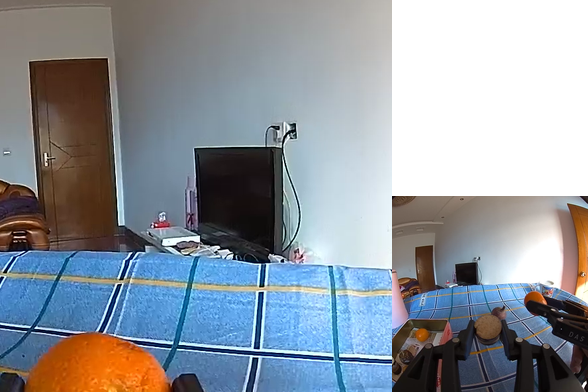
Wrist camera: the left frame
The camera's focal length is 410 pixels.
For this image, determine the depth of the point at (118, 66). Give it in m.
4.409 m

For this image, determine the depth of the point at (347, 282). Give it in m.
0.415 m

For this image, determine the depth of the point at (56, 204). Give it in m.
4.380 m

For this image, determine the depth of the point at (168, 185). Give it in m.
3.303 m

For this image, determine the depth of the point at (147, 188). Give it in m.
3.817 m

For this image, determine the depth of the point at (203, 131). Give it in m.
2.628 m

